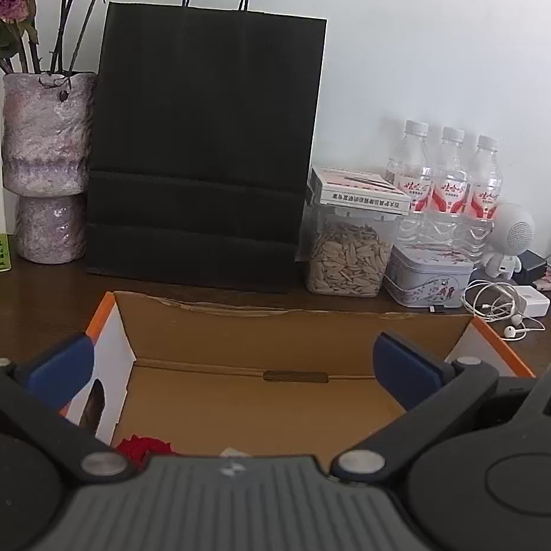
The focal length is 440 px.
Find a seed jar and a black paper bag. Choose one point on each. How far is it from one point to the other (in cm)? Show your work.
Seed jar: at (349, 258), depth ≈ 52.3 cm
Black paper bag: at (205, 140), depth ≈ 48.9 cm
Offset across the image ≈ 22.0 cm
Depth offset = 52.3 − 48.9 = 3.4 cm
Total distance = √(offset across the image² + depth offset²) = √(22.0² + 3.4²) = 22.3 cm
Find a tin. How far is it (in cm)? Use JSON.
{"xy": [428, 276], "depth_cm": 51.5}
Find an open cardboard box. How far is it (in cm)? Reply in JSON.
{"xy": [296, 347], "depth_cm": 36.3}
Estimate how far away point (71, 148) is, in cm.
48.9
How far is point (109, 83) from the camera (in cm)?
46.8
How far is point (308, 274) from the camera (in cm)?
54.2
